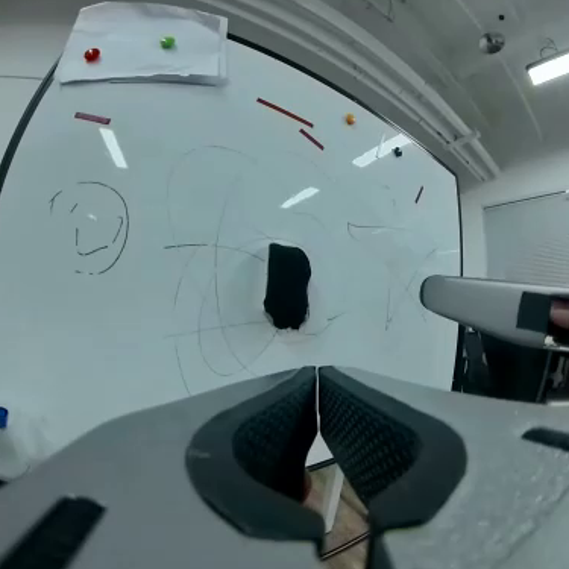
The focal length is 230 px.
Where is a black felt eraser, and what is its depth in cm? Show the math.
Position in the image: (289, 267)
Edge pixels: (284, 328), (290, 247)
Size in the image = sqrt((290 - 284)^2 + (328 - 247)^2) = 81 px
Physical size: about 13.1 cm
Depth = focal length * physical size / size in the image = 230 * 13.1 / 81 = 37.2 cm
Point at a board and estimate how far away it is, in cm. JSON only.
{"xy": [144, 202], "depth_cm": 28.8}
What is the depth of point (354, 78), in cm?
152.6
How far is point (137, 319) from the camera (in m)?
0.270
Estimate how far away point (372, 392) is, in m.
0.081
